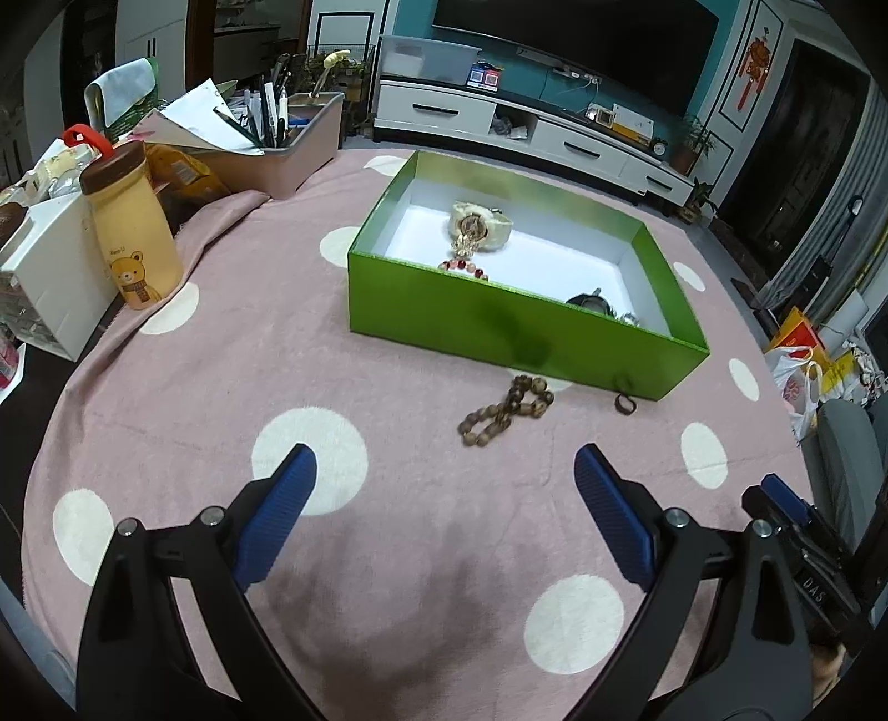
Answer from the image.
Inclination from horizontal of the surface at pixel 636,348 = 90 deg
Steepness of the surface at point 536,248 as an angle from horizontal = 2 deg
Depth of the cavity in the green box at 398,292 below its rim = 7 centimeters
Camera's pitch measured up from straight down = 37 deg
